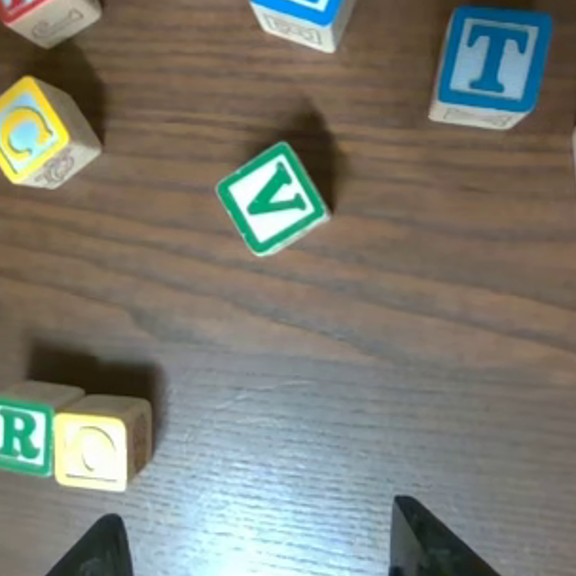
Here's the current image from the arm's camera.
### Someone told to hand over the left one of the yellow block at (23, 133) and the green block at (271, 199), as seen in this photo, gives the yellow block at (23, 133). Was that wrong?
no

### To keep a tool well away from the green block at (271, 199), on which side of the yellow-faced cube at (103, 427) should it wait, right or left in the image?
left

